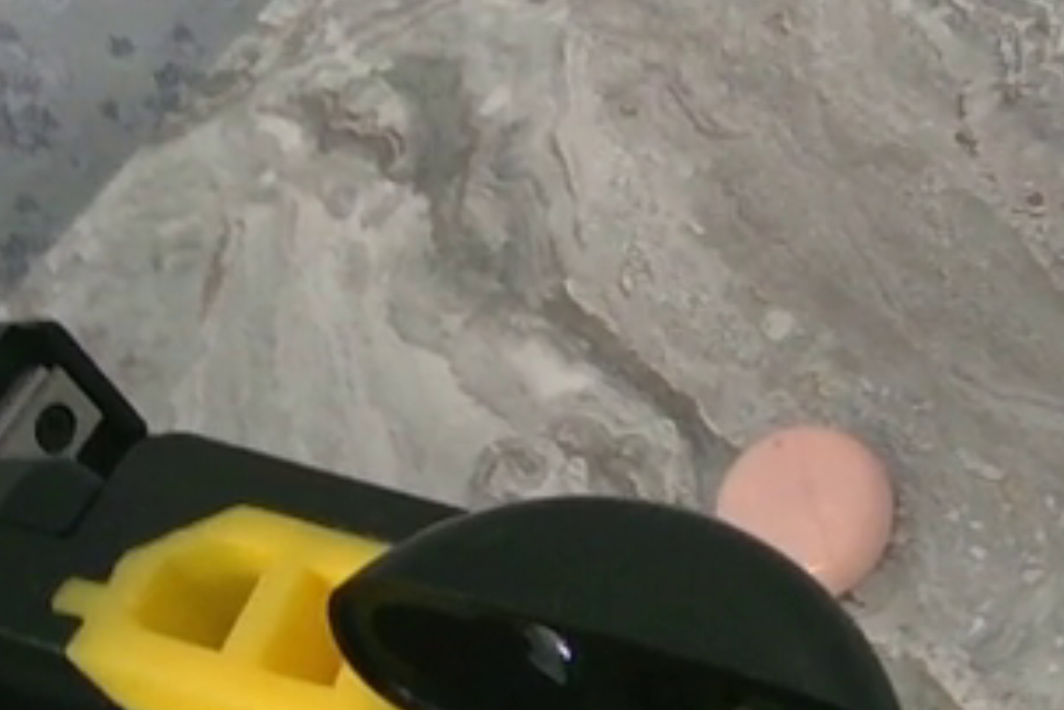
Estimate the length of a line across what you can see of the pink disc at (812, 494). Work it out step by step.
True span ≈ 4.7 cm
Edges: (747, 449), (888, 546)
Span in the image = √((888 - 747)² + (546 - 449)²) = 171 px
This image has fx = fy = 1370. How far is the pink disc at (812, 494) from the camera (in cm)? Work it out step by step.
Distance = focal length × true span / span in the image = 1370 × 4.7 / 171 = 37.7 cm
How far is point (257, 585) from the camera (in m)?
0.13
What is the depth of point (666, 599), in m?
0.10
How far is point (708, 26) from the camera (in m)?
0.51
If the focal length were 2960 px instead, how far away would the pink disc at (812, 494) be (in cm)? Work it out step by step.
Distance = focal length × true span / span in the image = 2960 × 4.7 / 171 = 81.4 cm
